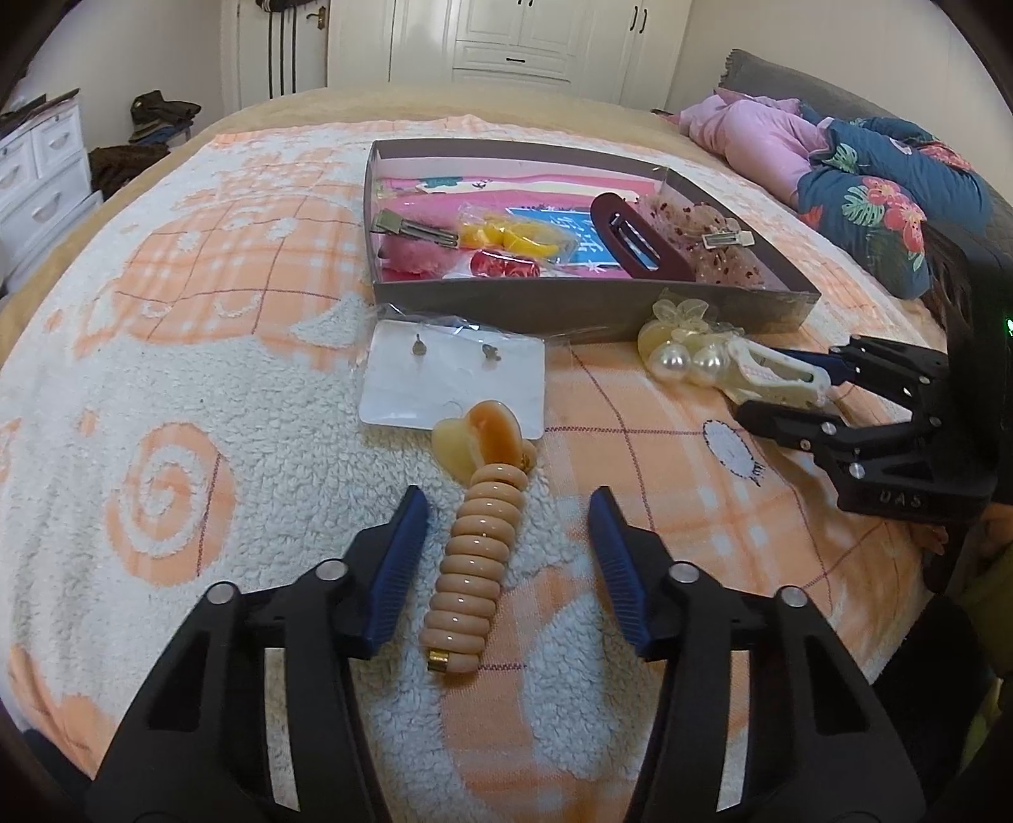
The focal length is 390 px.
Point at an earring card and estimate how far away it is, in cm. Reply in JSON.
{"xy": [409, 390], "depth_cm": 12.9}
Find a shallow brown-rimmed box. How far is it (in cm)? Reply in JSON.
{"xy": [606, 309], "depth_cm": 16.5}
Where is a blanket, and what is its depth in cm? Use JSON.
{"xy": [184, 441], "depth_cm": 11.0}
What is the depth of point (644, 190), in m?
0.348
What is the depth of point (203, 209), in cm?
23.4
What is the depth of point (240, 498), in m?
0.103
